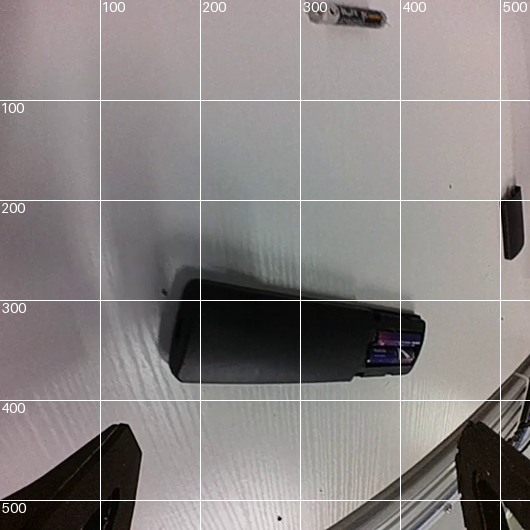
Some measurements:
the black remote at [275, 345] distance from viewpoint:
15 centimeters
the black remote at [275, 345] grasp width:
4 centimeters
